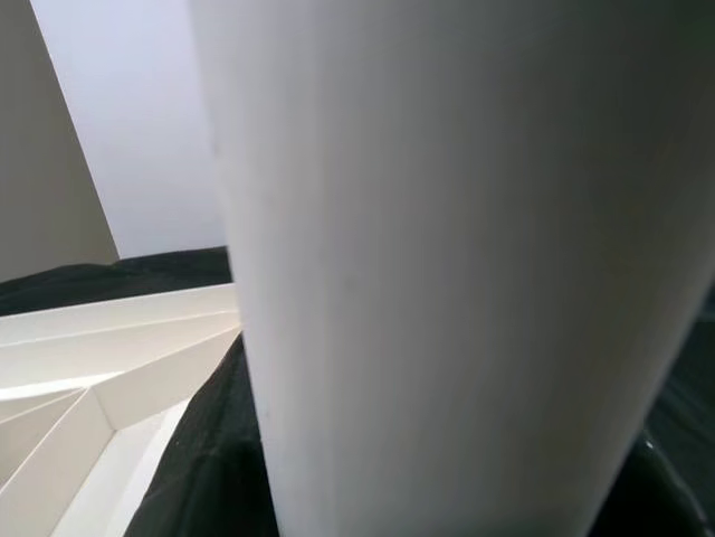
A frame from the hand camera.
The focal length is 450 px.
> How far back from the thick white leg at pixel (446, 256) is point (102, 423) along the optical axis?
230mm
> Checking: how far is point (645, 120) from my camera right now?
40mm
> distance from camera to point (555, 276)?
46mm
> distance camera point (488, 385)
51mm
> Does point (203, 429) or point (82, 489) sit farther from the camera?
Point (82, 489)
